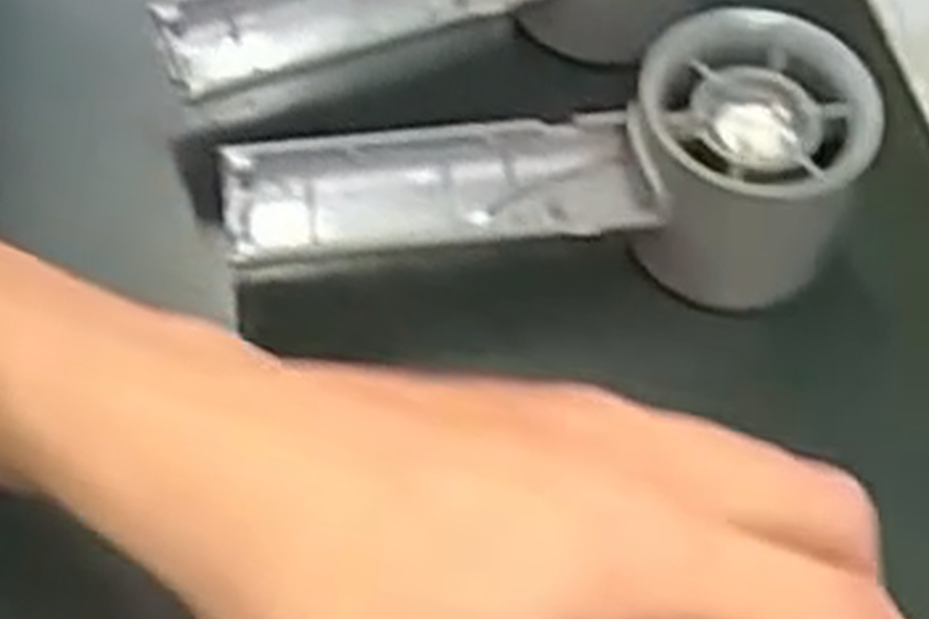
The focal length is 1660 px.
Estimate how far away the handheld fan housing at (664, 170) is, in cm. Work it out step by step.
Opposite edges: (219, 157), (876, 157)
Physical size ≈ 16.6 cm
Size in the image = 876 - 219 = 657 px
Depth = focal length * physical size / size in the image = 1660 * 16.6 / 657 = 41.9 cm
